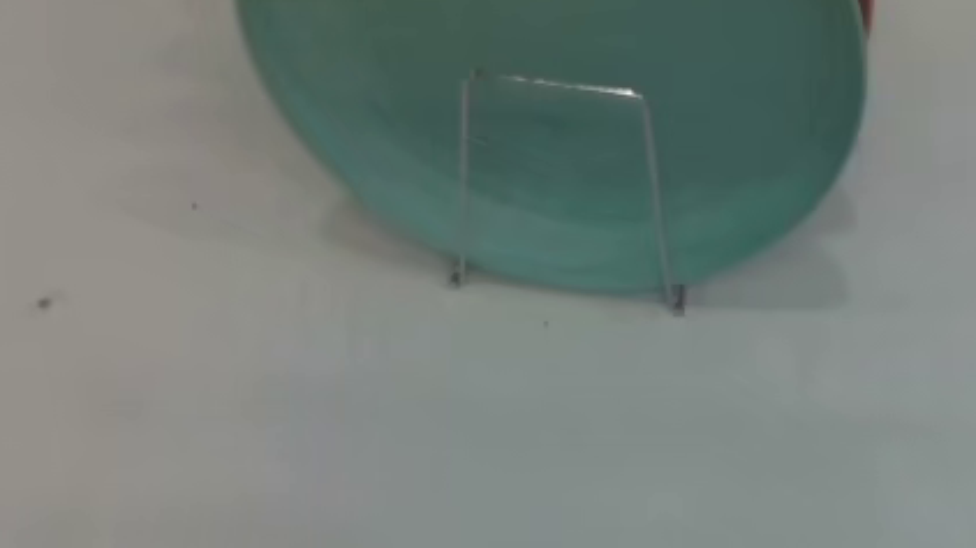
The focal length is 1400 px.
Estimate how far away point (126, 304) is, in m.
0.52
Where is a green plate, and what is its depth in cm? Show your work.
Location: (722, 17)
Edges: (278, 104), (861, 104)
Size in pixels = 861 - 278 = 583 px
Real size ≈ 21.0 cm
Distance from the camera = focal length × real size / size in pixels = 1400 × 21.0 / 583 = 50.4 cm
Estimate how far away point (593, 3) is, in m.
0.51
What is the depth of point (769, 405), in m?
0.52
